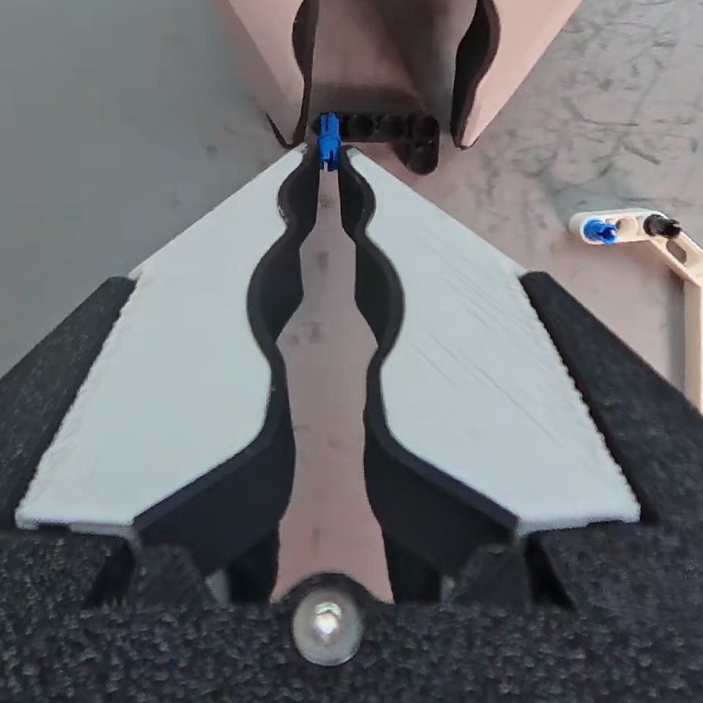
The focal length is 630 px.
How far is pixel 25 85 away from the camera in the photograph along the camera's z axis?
0.147 m

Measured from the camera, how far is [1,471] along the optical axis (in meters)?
0.071

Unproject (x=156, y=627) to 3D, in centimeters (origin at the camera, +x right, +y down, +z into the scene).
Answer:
(-1.6, 2.1, 5.7)

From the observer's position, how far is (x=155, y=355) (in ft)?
0.273

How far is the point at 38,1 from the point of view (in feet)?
0.461

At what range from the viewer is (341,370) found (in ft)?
0.585

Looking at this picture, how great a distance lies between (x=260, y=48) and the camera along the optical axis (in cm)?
11.8

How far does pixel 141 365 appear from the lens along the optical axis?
8.2cm

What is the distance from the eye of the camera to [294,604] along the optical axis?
6.0 centimetres

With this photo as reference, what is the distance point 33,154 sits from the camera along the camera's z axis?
153 millimetres
